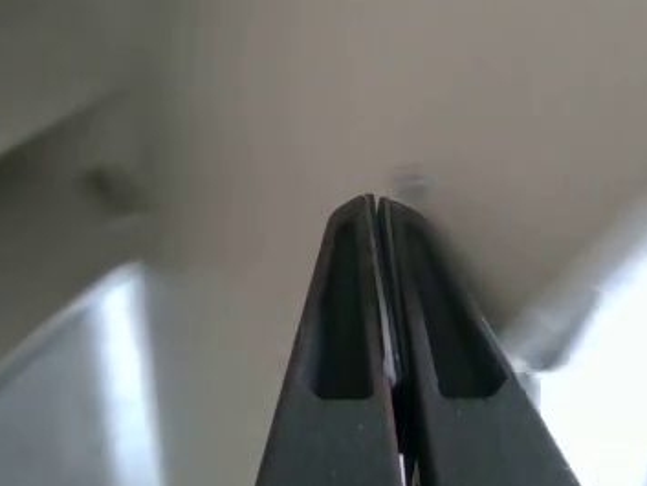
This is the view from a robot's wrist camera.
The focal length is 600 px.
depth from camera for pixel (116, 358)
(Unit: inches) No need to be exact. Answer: 31
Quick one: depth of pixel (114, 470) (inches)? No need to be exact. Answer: 29
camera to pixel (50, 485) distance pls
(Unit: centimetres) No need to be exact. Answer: 68
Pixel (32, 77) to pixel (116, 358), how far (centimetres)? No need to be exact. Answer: 42
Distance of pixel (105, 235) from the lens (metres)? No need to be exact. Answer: 0.72
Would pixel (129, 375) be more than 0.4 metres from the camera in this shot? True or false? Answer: true
